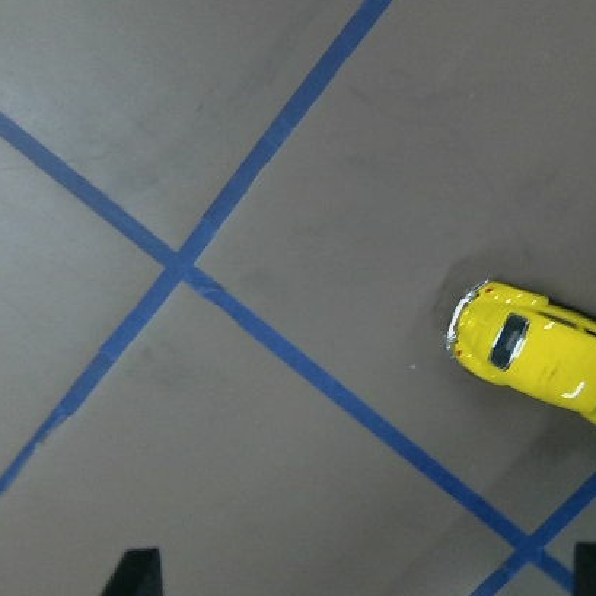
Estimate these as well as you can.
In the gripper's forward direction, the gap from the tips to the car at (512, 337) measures 6 inches.
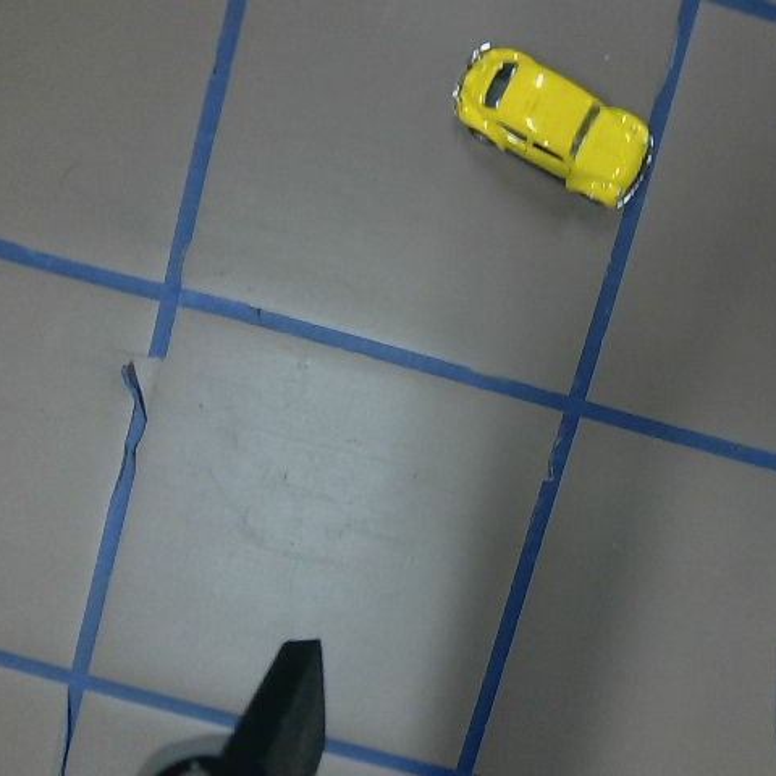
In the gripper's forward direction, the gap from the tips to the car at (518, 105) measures 10 inches.
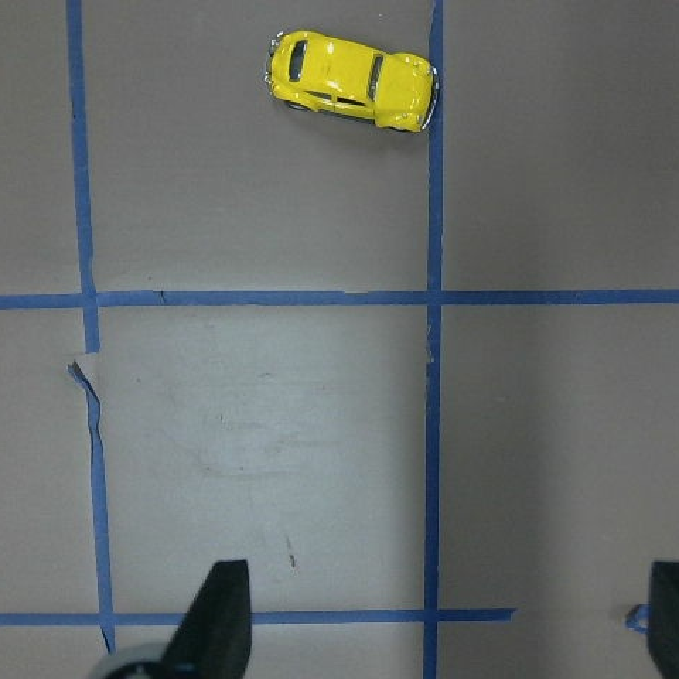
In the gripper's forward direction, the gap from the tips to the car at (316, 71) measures 11 inches.
